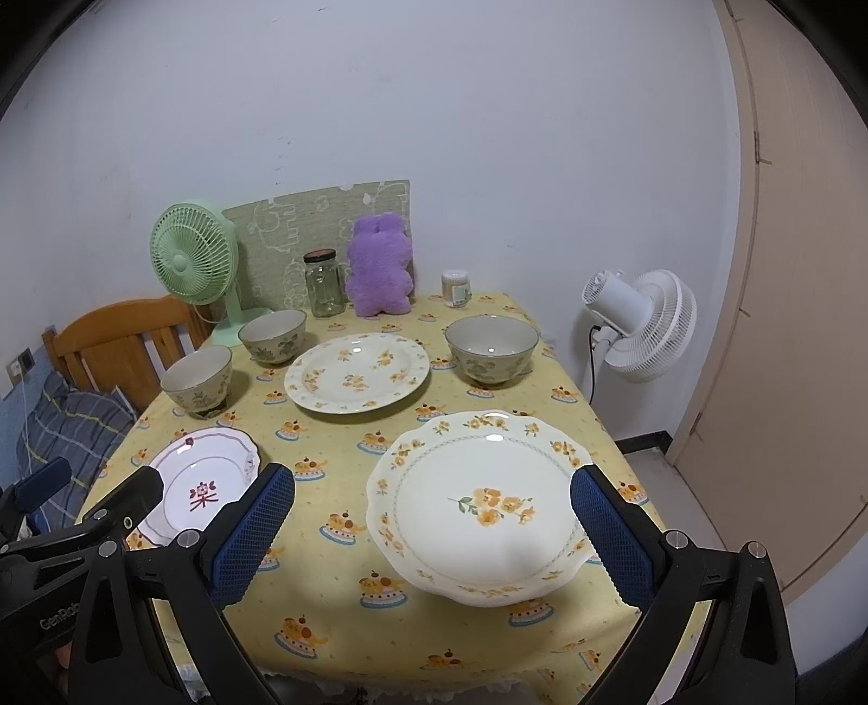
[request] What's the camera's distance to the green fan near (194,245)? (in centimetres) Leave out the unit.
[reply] 45.5
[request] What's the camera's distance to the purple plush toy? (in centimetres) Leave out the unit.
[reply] 63.8
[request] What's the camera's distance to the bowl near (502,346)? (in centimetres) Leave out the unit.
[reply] 48.5
